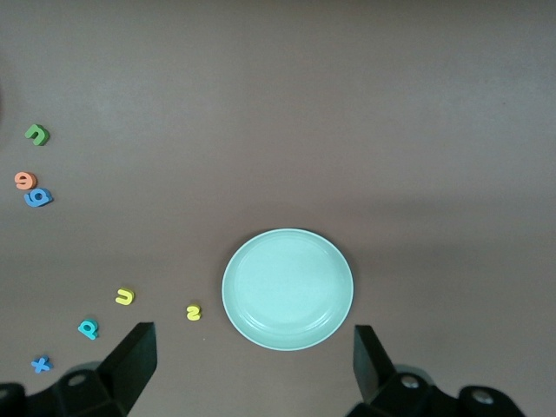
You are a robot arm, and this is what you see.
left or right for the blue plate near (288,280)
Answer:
Right
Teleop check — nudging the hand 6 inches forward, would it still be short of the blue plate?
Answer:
Yes
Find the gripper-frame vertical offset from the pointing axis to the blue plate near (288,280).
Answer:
Down by 3.6 inches
